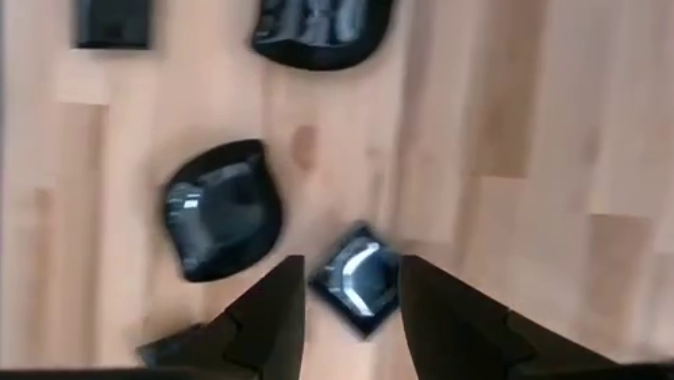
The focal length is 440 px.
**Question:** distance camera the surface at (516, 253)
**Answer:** 12.0 in from the camera.

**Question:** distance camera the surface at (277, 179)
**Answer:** 12.5 in from the camera.

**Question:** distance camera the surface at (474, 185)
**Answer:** 12.0 in from the camera.

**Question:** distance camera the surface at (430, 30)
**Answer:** 11.8 in from the camera.

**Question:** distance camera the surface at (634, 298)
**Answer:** 11.7 in from the camera.

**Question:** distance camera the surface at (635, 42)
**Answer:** 11.3 in from the camera.

